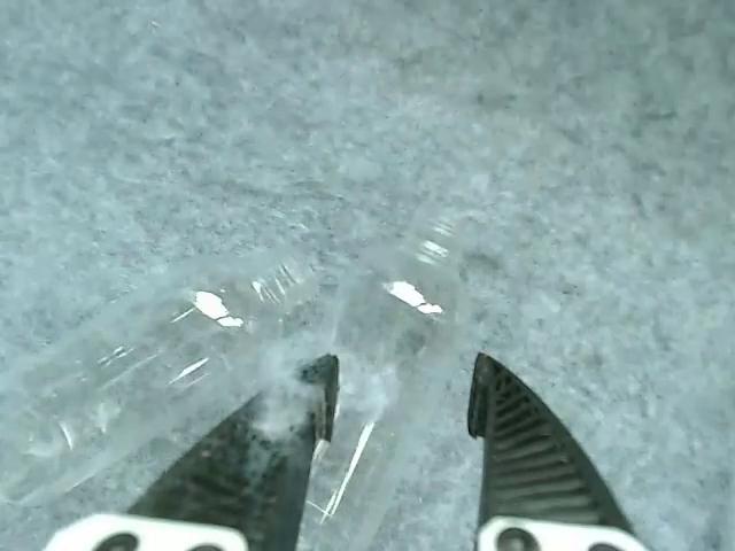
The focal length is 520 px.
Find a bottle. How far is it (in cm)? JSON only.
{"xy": [182, 343], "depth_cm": 18.5}
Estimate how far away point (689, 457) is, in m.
0.169
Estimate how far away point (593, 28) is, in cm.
17.4
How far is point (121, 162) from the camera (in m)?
0.188
